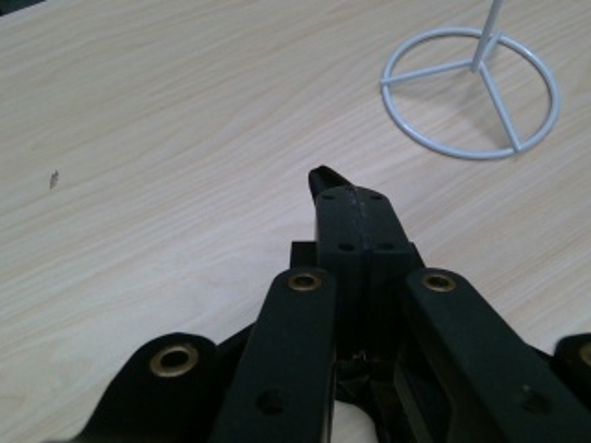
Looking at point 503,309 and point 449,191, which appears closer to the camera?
point 503,309

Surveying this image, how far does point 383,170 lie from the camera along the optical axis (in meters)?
0.288

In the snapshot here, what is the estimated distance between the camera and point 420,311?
6.8 cm

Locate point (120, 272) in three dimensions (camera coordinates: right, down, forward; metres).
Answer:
(-0.114, 0.033, 0.271)

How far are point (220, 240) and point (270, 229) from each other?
0.112 feet

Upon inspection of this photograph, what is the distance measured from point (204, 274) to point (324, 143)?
13.0 cm

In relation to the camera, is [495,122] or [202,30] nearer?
[495,122]

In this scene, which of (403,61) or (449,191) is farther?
(403,61)

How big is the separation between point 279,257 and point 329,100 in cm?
14.0

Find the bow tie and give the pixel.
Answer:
[327, 179]

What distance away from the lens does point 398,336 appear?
86mm

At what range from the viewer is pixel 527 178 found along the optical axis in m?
0.275

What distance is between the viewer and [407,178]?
0.284m

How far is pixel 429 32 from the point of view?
1.123ft

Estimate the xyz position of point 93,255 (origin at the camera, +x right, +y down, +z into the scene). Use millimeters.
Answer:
(-136, 23, 279)

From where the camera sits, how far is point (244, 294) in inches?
10.09

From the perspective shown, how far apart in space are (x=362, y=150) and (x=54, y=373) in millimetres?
246

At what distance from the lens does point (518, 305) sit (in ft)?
0.777
